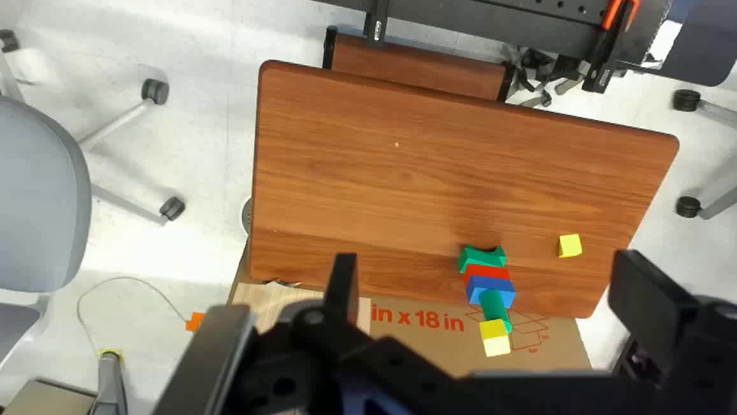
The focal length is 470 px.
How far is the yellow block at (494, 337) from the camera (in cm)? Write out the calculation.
True span ≈ 4.2 cm
Opposite edges: (490, 320), (499, 354)
Span in pixels = √((499 − 490)² + (354 − 320)²) = 35 px
Depth = focal length × true span ÷ span in pixels = 470 × 4.2 ÷ 35 = 56.4 cm
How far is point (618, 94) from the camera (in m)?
1.413
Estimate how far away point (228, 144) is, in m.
1.410
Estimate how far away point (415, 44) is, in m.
1.267
